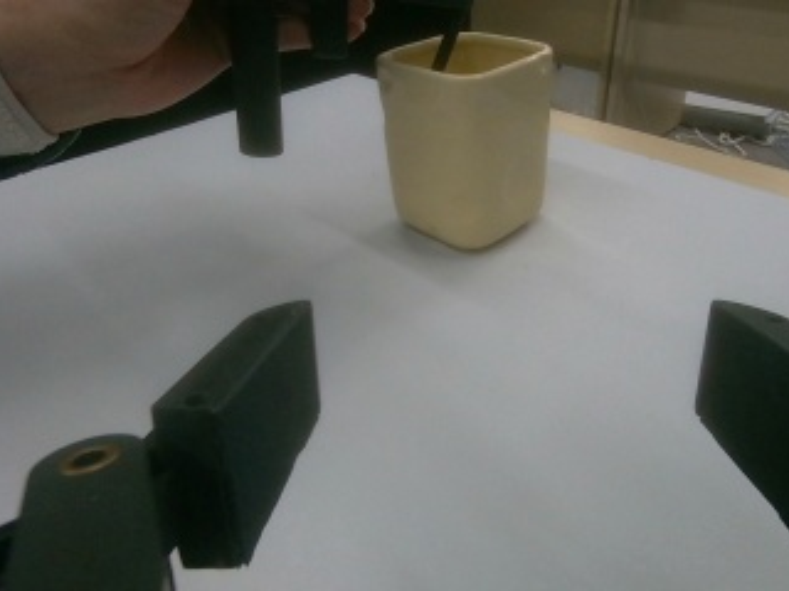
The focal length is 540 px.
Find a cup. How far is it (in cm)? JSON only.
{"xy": [467, 112], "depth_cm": 27.9}
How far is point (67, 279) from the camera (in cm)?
32.7
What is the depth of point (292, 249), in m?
0.347
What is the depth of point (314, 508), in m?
0.206
